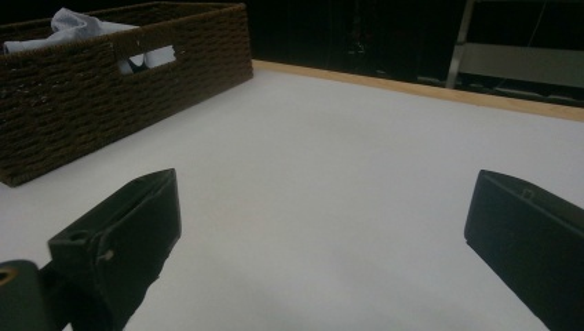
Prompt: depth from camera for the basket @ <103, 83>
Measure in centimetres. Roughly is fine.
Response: 35 cm

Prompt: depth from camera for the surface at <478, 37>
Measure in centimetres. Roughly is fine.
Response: 152 cm

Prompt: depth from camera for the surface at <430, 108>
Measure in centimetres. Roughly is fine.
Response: 40 cm

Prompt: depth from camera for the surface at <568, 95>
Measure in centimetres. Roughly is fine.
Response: 163 cm

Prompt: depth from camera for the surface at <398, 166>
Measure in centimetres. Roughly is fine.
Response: 30 cm

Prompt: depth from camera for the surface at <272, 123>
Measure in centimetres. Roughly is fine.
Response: 39 cm

